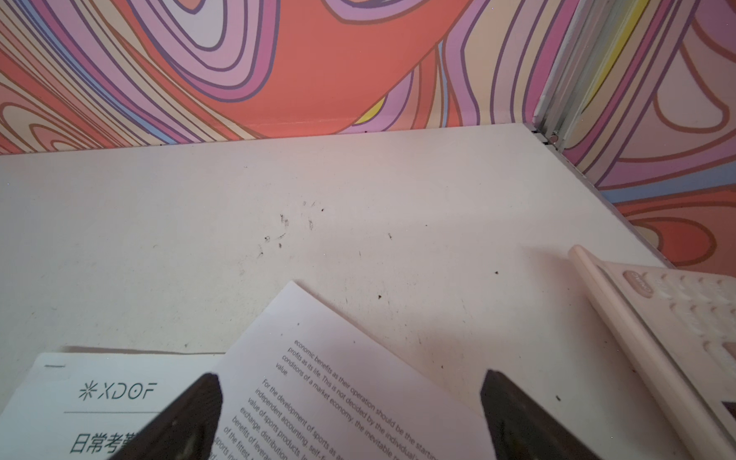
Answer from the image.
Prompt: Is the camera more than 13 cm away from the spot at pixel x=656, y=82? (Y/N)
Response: Y

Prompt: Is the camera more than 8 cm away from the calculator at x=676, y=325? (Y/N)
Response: Y

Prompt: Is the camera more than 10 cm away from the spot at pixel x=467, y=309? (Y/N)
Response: Y

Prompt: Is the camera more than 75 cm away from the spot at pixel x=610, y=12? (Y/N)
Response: N

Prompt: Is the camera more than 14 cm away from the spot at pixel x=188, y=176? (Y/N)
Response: Y

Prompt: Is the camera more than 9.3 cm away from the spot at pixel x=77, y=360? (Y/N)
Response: Y

